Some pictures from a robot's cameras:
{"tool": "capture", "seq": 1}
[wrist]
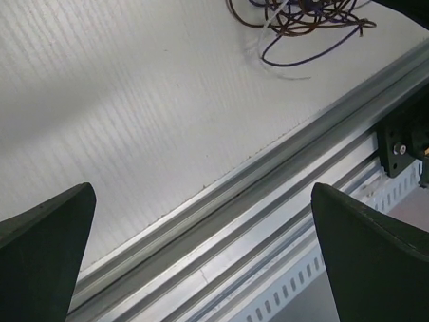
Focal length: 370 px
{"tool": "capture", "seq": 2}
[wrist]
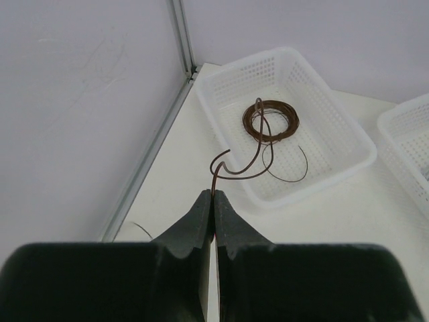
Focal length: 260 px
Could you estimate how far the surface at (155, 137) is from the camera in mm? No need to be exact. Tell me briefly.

Somewhere near 715 mm.

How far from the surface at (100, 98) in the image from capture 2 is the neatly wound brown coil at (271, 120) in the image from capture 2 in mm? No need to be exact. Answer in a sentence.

The distance is about 395 mm.

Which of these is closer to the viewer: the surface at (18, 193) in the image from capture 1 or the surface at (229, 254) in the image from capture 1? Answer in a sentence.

Pretty sure it's the surface at (18, 193) in the image from capture 1.

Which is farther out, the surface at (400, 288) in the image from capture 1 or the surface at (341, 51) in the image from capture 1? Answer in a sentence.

It would be the surface at (341, 51) in the image from capture 1.

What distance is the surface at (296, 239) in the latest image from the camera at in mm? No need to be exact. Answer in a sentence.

Its depth is about 527 mm.

